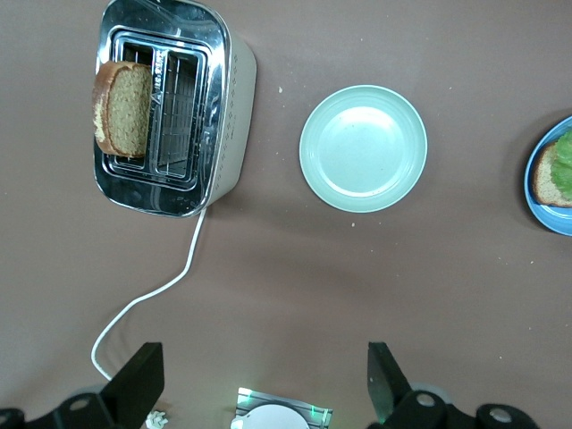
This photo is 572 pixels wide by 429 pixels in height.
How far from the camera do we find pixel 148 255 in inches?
25.57

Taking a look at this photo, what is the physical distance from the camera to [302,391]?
702 mm

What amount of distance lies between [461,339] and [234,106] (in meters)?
0.57

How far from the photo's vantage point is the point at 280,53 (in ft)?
1.77

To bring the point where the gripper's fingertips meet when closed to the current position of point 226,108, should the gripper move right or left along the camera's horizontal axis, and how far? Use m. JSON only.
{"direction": "left", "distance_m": 0.062}

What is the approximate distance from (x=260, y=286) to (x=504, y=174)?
458mm

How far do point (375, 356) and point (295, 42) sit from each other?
0.51m

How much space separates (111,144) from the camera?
37.6 cm

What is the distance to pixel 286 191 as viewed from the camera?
1.954ft

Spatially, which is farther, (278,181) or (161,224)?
(161,224)

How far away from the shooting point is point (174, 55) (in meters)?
0.39

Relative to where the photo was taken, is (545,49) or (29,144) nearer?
(545,49)

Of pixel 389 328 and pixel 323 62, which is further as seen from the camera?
pixel 389 328

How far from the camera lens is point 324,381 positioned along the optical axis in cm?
69.1

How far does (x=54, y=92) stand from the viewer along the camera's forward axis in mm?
583

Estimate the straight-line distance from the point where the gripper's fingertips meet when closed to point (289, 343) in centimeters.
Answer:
54.2

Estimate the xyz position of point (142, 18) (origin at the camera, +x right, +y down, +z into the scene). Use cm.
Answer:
(-15.8, -21.6, 37.1)

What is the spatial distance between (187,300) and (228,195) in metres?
0.23

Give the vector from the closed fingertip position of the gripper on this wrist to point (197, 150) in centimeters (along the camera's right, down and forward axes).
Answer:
(-9.7, -14.2, 24.2)

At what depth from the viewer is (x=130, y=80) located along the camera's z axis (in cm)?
38.0

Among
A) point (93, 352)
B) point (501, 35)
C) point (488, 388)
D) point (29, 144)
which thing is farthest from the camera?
point (93, 352)

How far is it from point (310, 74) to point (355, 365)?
53.8 cm

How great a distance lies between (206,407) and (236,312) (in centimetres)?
24.5

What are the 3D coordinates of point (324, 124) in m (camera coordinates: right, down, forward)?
(0.057, -0.149, 0.552)

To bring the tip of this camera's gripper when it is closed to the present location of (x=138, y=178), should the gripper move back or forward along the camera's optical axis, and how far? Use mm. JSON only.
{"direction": "forward", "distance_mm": 258}

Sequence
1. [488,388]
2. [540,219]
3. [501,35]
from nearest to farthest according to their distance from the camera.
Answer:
1. [501,35]
2. [540,219]
3. [488,388]

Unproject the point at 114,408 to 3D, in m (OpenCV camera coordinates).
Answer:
(-0.056, 0.062, 0.111)
